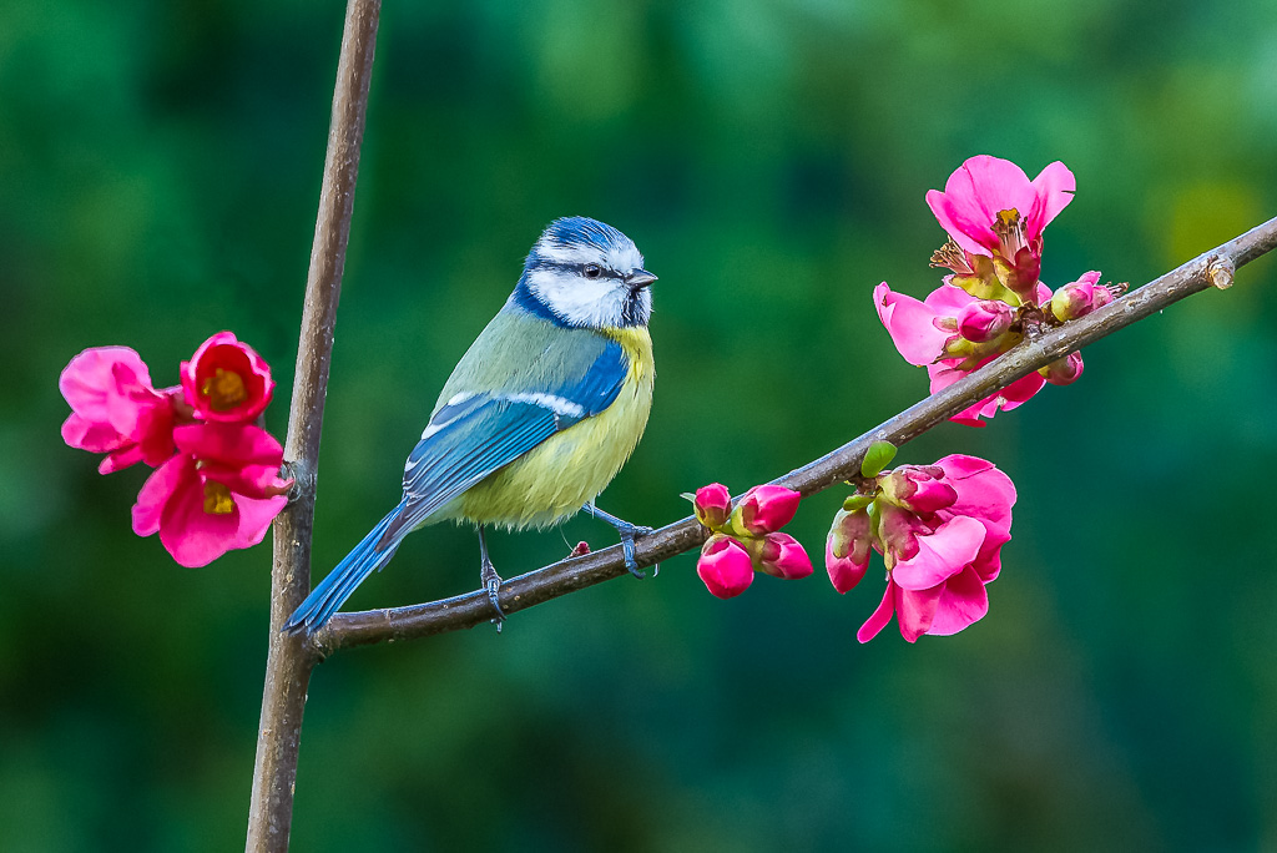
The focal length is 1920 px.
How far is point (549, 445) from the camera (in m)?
0.494
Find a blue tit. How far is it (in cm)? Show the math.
Pixel: (529, 412)
Edge pixels: (314, 630), (640, 255)
Size in the image = sqrt((640 - 314)^2 + (630 - 255)^2) = 497 px
Physical size ≈ 13.0 cm
Distance from the camera = focal length * physical size / size in the image = 1920 * 13.0 / 497 = 50.2 cm
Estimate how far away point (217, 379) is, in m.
0.329
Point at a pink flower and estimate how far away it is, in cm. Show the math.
Pixel: (942, 549)
Edge pixels: (902, 635), (985, 462)
Size in the image = sqrt((985 - 902)^2 + (635 - 462)^2) = 192 px
Physical size ≈ 3.5 cm
Distance from the camera = focal length * physical size / size in the image = 1920 * 3.5 / 192 = 35.0 cm
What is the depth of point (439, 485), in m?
0.459
